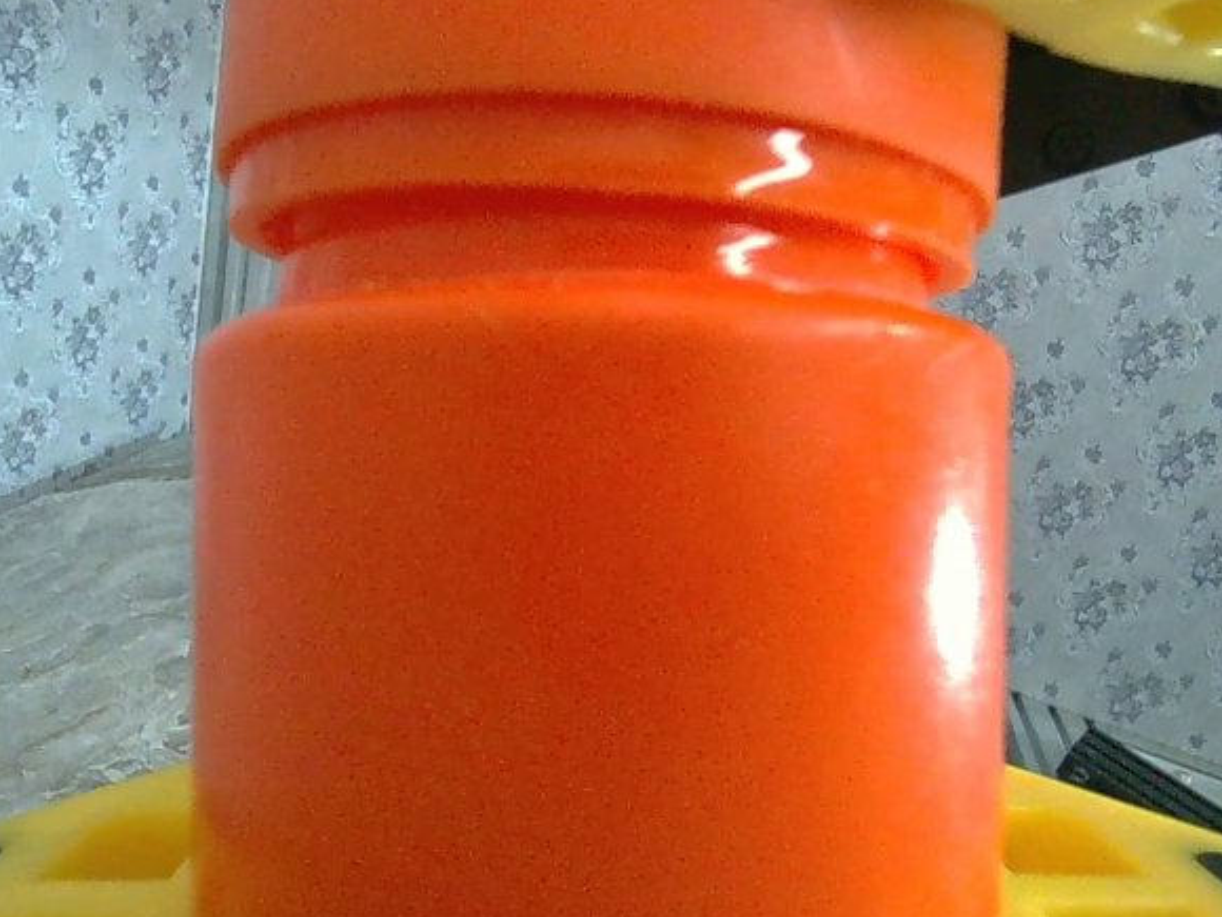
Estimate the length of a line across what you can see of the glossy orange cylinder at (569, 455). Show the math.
Actual size ≈ 5.2 cm
Edges: (196, 455), (1006, 455)
Apparent size = 1006 - 196 = 810 px
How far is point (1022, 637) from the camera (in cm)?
66.6
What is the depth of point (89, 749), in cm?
40.5
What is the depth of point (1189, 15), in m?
0.045
